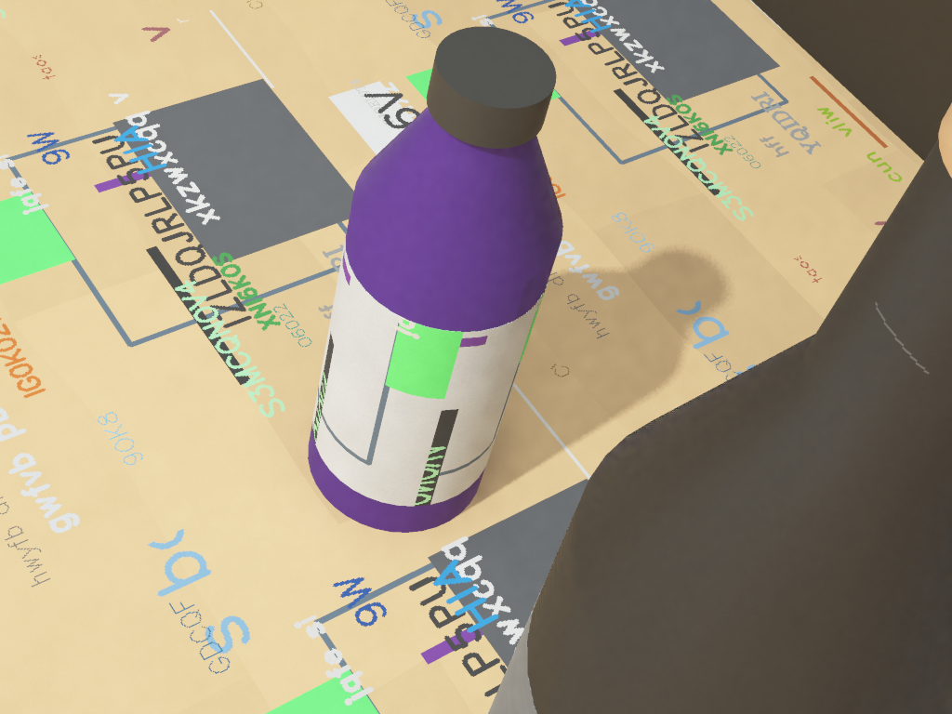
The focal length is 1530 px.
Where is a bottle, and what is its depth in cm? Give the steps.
Position in the image: (438, 289)
Edge pixels: (343, 247), (537, 310)
Span in pixels = √((537 − 343)² + (310 − 247)²) = 204 px
Real span ≈ 5.5 cm
Depth = focal length × real span ÷ span in pixels = 1530 × 5.5 ÷ 204 = 41.2 cm
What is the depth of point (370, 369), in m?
0.425
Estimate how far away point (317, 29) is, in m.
0.625
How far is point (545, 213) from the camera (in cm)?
39.7
